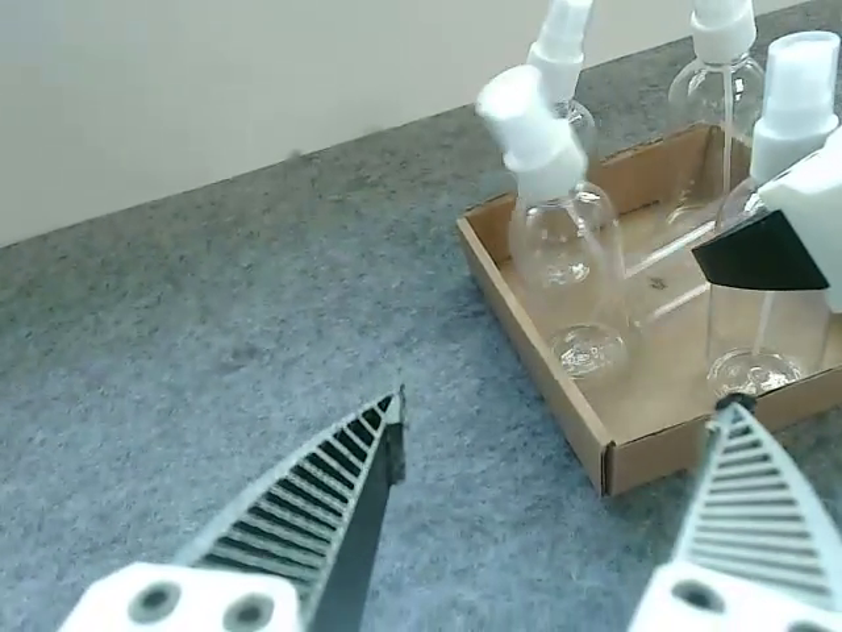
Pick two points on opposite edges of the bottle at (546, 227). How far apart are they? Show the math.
Actual size ≈ 4.1 cm
Edge pixels: (509, 236), (615, 211)
Apparent size = √((615 - 509)² + (236 - 211)²) = 109 px
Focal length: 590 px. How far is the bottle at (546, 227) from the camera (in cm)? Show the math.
Depth = focal length · actual size / apparent size = 590 · 4.1 / 109 = 22.2 cm
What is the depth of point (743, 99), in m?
0.250
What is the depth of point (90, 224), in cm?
46.2
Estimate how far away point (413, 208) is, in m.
0.389
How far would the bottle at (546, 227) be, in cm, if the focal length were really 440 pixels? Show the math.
Depth = focal length · actual size / apparent size = 440 · 4.1 / 109 = 16.6 cm
